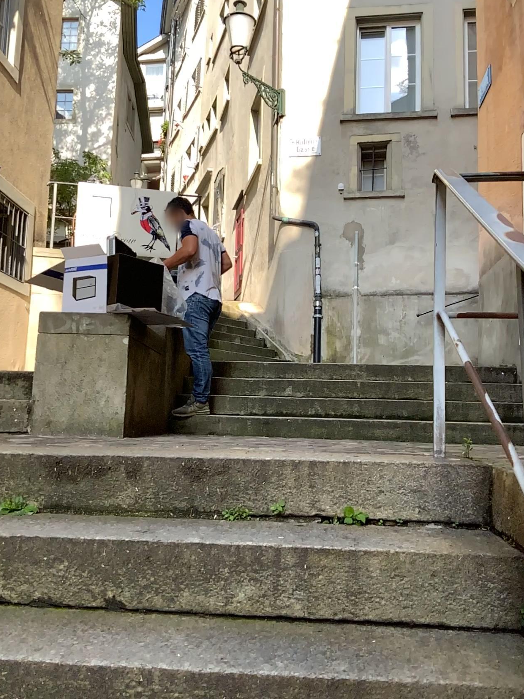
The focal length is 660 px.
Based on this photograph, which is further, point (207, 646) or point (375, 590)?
point (375, 590)

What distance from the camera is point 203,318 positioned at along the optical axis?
4888 mm

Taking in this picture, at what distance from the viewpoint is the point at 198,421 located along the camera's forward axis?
4.49 meters

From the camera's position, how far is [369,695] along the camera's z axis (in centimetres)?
124

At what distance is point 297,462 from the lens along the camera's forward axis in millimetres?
1941

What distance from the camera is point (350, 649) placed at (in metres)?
1.35

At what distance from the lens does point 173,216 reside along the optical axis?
478cm

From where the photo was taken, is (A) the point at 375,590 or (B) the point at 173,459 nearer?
(A) the point at 375,590

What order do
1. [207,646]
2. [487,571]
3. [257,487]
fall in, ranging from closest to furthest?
1. [207,646]
2. [487,571]
3. [257,487]

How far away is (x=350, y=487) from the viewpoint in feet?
6.20

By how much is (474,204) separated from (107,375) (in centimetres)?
250

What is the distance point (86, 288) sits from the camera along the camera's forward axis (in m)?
3.70

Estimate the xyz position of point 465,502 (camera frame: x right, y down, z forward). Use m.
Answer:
(0.57, 0.43, 1.85)

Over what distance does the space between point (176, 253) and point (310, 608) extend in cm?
365

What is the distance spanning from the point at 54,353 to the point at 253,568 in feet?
7.65

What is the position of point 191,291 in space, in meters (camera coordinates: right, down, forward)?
(-0.51, -0.43, 4.84)

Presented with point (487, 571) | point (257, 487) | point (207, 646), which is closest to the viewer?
point (207, 646)

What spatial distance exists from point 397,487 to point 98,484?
2.83ft

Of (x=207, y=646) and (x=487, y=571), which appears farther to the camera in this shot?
(x=487, y=571)

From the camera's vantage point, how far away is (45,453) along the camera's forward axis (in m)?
1.97

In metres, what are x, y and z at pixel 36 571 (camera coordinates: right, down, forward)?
(-0.55, 0.54, 1.62)

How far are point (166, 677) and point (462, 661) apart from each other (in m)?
0.57

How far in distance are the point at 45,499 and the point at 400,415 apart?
323 cm
